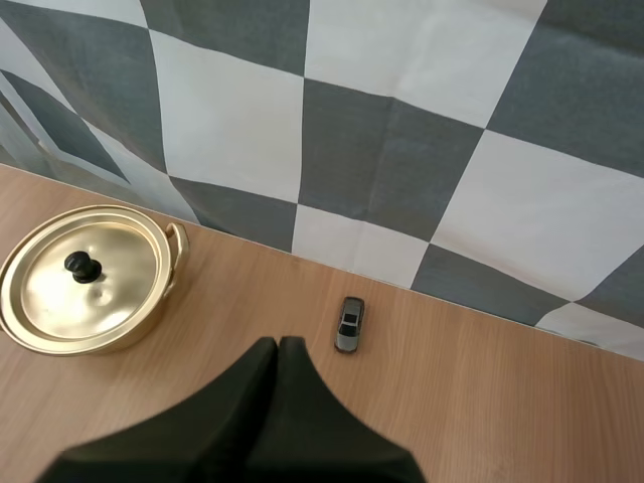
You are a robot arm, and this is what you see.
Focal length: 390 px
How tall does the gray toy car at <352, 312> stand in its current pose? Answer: 22 millimetres
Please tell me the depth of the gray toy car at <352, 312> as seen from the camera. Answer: 444 millimetres
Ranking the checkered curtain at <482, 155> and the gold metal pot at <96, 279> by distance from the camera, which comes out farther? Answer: the gold metal pot
